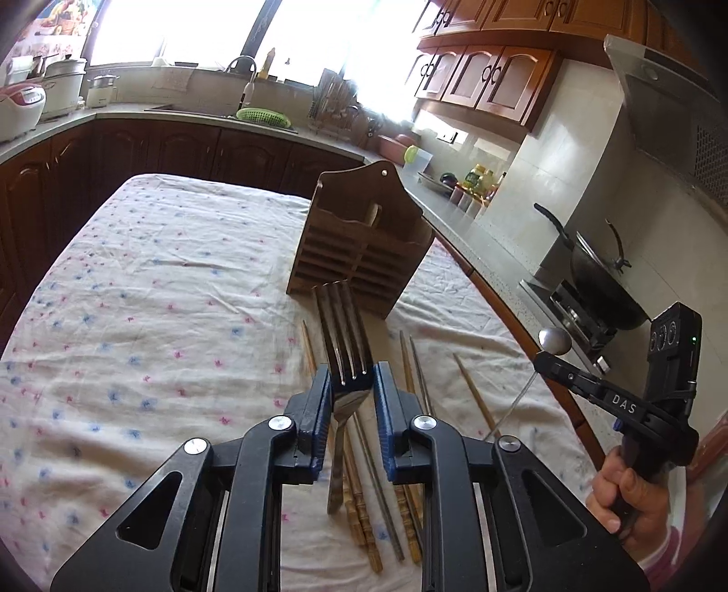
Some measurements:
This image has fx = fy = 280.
[request] What's the camera's distance to the point at <204, 258>? I need it in centimeters. Tell me briefly.
[reply] 32.8 centimetres.
[request] What's the camera's distance to the point at <361, 232>? I need it in centimeters. Tell me briefly.
[reply] 30.1 centimetres.
[request] What's the camera's distance to the point at <351, 73>? I need it in centimeters. Tell me briefly.
[reply] 149.6 centimetres.
